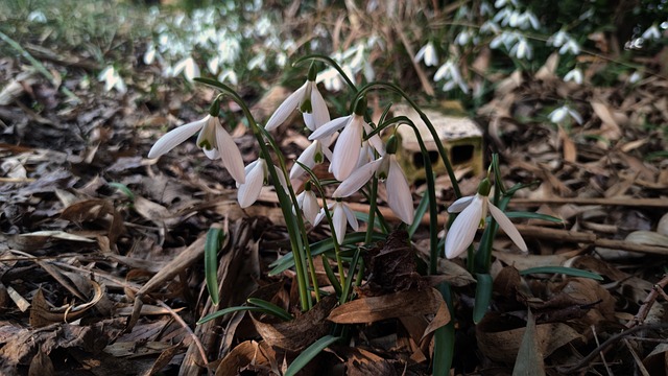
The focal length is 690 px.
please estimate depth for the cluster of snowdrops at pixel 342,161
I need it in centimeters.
28.2cm
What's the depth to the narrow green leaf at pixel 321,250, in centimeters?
35.1cm
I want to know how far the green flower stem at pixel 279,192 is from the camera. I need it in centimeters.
30.2cm
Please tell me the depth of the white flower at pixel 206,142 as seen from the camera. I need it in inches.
11.4in
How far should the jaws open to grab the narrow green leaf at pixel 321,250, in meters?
0.006m
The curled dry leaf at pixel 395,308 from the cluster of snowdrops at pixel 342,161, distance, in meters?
0.080m
